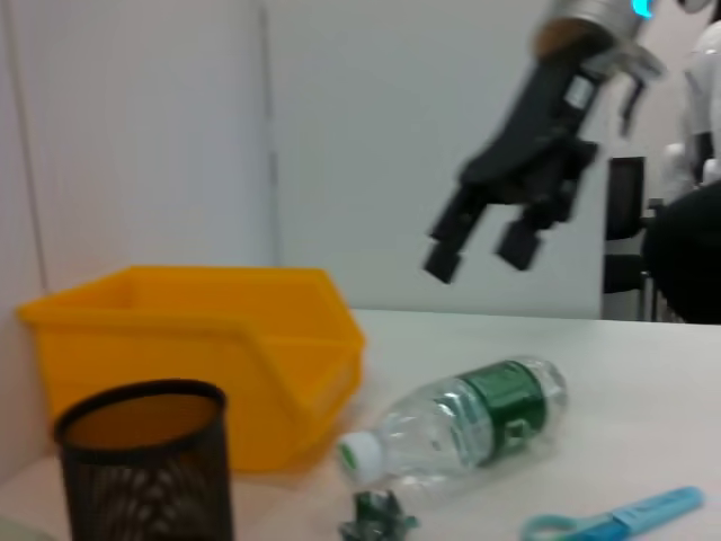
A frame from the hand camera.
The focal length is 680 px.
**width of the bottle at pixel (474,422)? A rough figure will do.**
About 7 cm

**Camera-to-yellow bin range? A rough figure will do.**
About 48 cm

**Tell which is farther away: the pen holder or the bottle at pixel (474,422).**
The bottle

